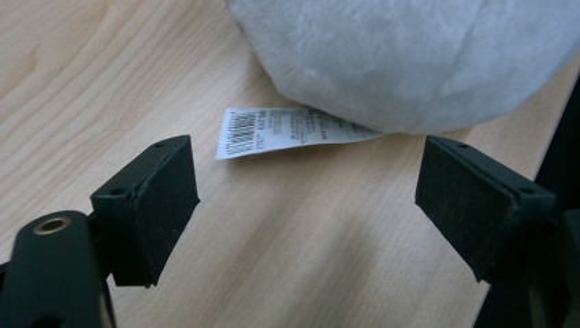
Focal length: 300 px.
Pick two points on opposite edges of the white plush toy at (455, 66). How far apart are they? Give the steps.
Actual span ≈ 9.9 cm
Edge pixels: (264, 66), (560, 66)
Apparent span = 560 - 264 = 296 px
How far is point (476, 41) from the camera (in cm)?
8.4
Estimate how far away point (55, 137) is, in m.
0.148
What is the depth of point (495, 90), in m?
0.098
